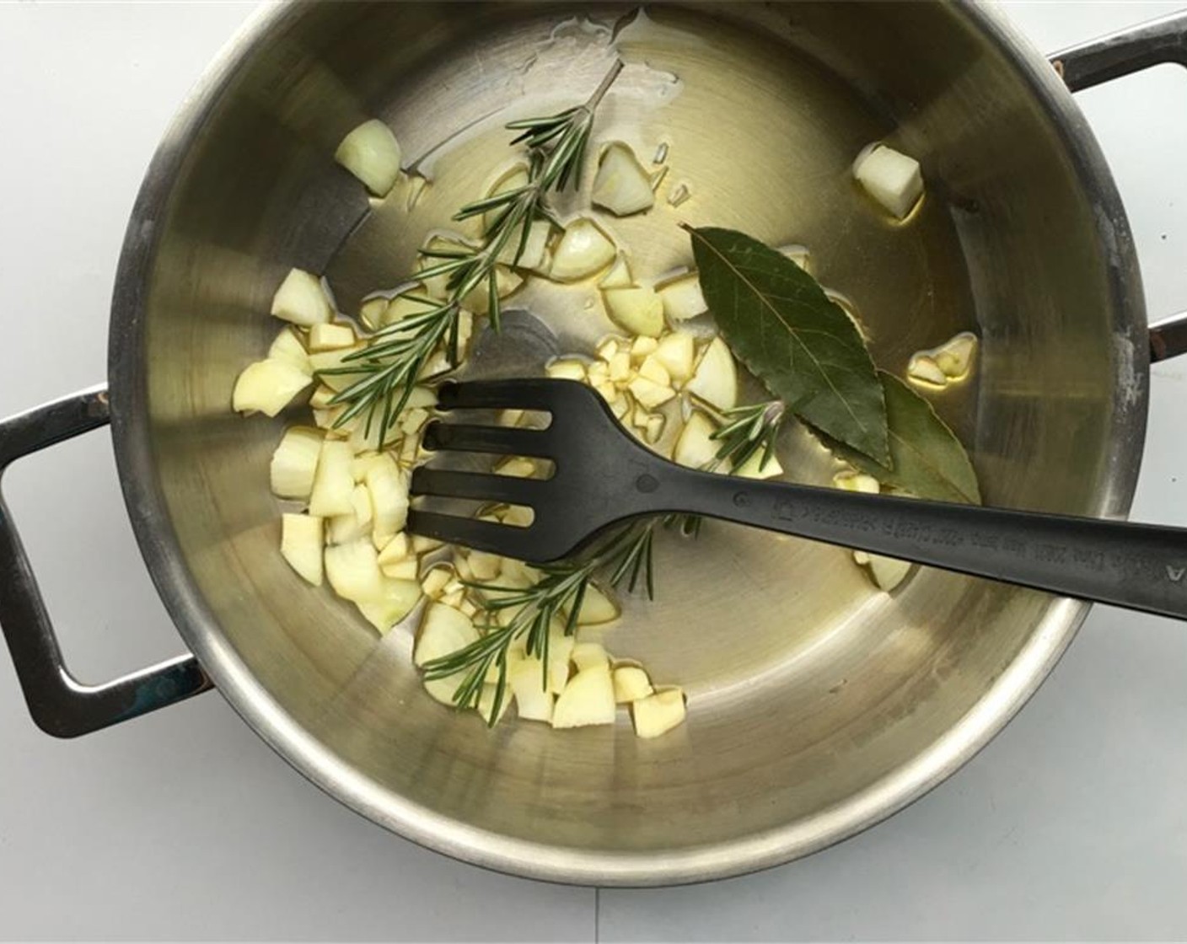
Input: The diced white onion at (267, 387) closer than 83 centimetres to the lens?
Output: Yes.
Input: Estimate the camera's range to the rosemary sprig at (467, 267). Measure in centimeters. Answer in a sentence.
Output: Relative to the camera, the rosemary sprig at (467, 267) sits at a depth of 46.5 centimetres.
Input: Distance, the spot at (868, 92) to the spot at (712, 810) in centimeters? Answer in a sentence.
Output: distance from the spot at (868, 92) to the spot at (712, 810) is roughly 20.2 centimetres
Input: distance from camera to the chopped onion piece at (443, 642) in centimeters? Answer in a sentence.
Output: The image puts the chopped onion piece at (443, 642) at a depth of 48.3 centimetres.
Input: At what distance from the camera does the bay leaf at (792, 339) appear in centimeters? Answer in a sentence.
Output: Seen from the camera, the bay leaf at (792, 339) lies at a depth of 46.7 centimetres.
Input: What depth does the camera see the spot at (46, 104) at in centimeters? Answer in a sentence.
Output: The camera sees the spot at (46, 104) at a depth of 49.4 centimetres.
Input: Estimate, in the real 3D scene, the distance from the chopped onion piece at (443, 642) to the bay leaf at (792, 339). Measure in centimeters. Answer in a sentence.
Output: Between the chopped onion piece at (443, 642) and the bay leaf at (792, 339), the distance is 12.6 centimetres.
